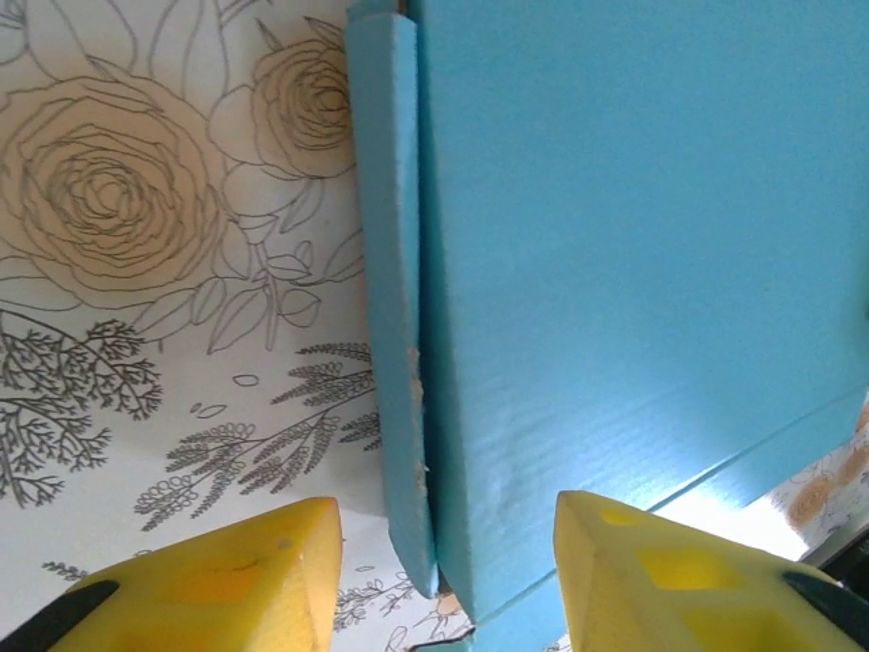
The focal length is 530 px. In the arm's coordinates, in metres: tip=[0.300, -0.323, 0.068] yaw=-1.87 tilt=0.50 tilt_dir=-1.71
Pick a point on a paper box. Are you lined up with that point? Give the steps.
Paper box: pixel (614, 193)
Going straight down, the gripper lands at: (353, 399)
Error right in the picture ≈ 0.058 m
Error up in the picture ≈ 0.049 m
Picture right, in the arm's axes = (cos(yaw), sin(yaw)) = (cos(-1.87), sin(-1.87)) = (-0.295, -0.956)
Picture up, in the arm's axes = (-sin(yaw), cos(yaw)) = (0.956, -0.295)
Move = error right × picture right + error up × picture up = 0.058 × (-0.295, -0.956) + 0.049 × (0.956, -0.295) = (0.030, -0.070) m
Goal = tip + move = (0.300, -0.323) + (0.030, -0.070) = (0.330, -0.393) m
Distance to move = √(0.030² + (-0.070)²) = 0.076 m
Lined up (within 0.02 m)? 0.076 ≥ 0.02, so no
